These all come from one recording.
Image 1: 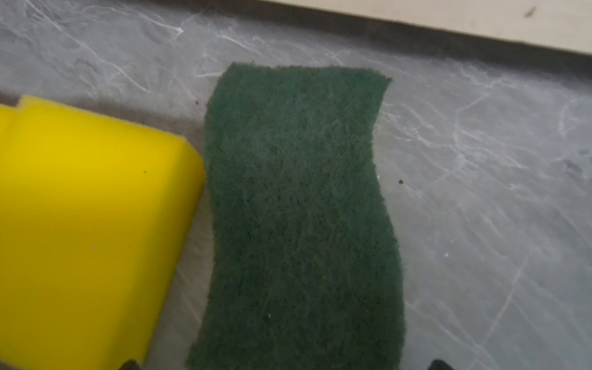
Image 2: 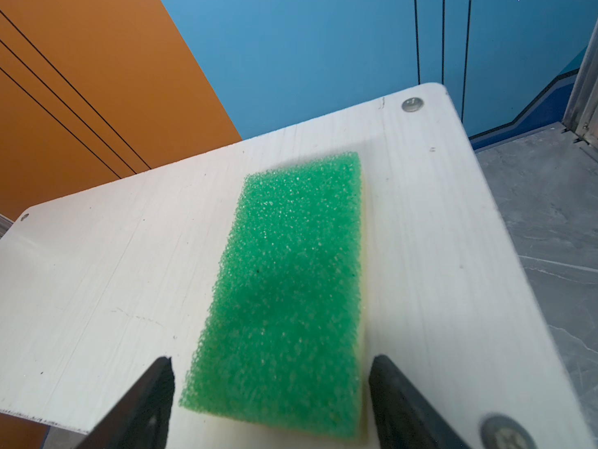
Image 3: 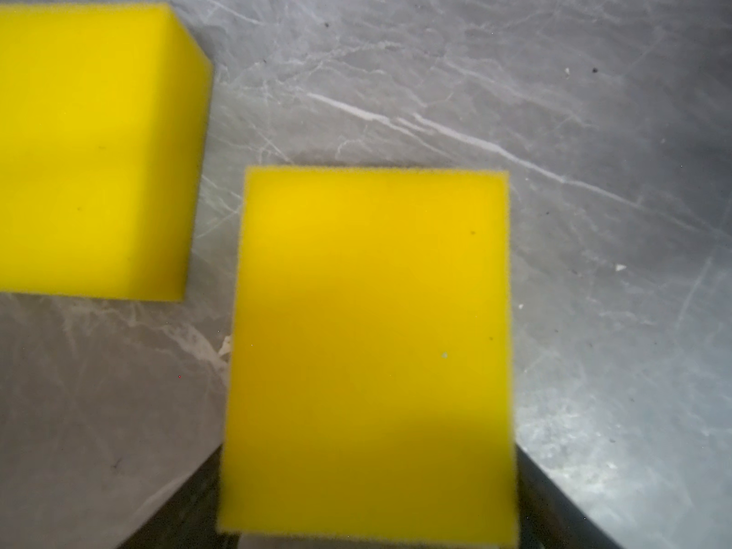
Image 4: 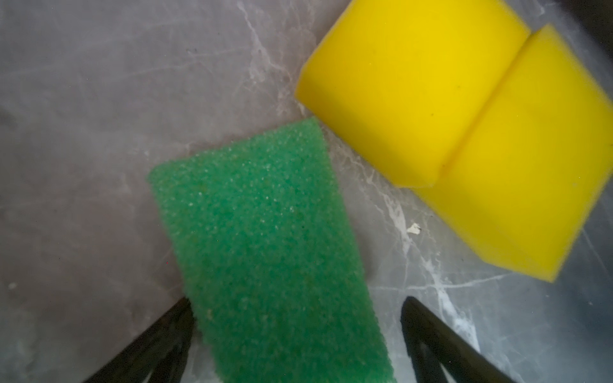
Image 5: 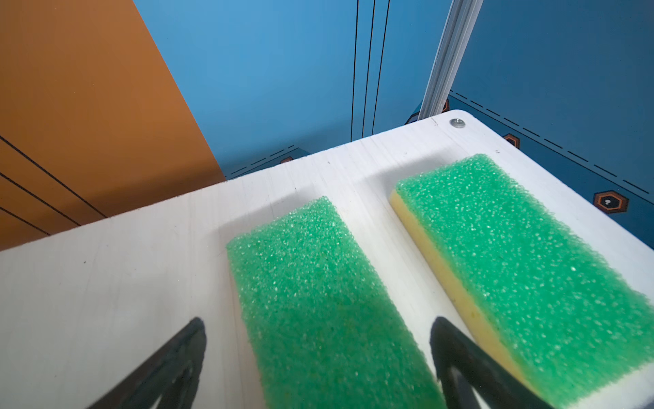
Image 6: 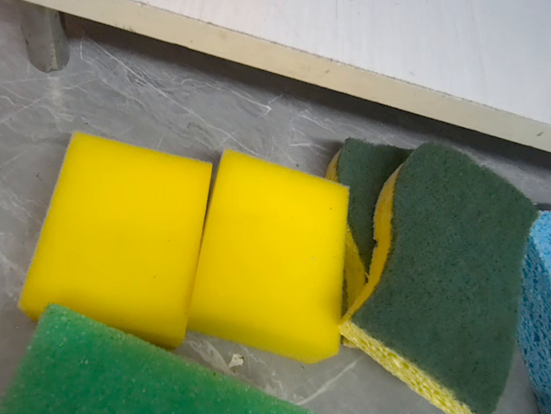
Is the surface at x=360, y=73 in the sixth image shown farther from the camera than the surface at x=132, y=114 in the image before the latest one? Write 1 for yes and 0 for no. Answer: 0
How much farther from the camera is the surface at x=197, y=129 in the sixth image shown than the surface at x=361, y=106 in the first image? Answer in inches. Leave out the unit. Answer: 4.8
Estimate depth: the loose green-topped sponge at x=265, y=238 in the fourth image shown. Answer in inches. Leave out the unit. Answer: 3.3
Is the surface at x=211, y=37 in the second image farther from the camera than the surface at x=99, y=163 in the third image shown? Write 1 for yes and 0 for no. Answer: 1
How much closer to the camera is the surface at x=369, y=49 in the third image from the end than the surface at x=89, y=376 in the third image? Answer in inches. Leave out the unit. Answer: 0.9
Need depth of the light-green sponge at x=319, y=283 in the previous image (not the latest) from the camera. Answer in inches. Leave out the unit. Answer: 4.6
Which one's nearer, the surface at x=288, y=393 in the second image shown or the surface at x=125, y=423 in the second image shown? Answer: surface at x=125, y=423 in the second image shown
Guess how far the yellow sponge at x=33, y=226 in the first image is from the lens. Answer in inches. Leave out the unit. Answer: 3.9
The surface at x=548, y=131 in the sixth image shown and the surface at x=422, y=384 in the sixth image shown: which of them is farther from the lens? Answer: surface at x=548, y=131 in the sixth image shown
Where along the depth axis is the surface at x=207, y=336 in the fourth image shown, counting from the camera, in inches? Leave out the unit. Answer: 3.1
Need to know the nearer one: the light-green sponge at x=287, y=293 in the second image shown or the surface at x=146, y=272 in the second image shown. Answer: light-green sponge at x=287, y=293 in the second image shown
